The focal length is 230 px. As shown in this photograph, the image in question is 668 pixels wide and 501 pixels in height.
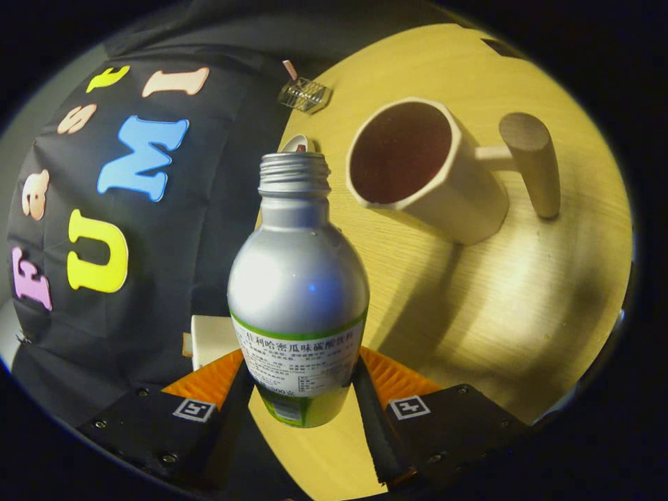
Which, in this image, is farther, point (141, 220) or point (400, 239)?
point (141, 220)

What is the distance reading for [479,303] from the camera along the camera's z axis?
142 mm

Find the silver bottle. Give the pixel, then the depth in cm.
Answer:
[298,278], 7.6 cm

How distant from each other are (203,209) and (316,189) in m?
0.666

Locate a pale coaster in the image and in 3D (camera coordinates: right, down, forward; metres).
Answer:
(213,337), at (-0.241, 0.202, 0.384)

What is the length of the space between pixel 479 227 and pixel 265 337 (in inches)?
5.71

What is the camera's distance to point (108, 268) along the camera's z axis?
454 millimetres

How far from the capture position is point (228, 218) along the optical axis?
0.654m

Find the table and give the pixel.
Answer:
(519, 306)

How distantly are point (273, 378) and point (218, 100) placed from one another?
35.17 inches

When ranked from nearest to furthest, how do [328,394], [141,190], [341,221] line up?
[328,394]
[341,221]
[141,190]

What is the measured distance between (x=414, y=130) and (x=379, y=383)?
6.81 inches

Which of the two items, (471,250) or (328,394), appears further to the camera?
(471,250)

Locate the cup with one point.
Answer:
[428, 174]

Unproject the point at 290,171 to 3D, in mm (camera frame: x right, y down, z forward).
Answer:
(-15, -33, 77)

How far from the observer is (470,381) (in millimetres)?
122

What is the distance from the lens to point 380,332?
21.0 cm

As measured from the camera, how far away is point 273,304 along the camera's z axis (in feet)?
0.243

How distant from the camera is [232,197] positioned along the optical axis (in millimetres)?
650

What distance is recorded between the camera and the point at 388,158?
0.147 m

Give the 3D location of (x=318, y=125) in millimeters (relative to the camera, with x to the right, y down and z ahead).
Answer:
(-25, -324, 443)
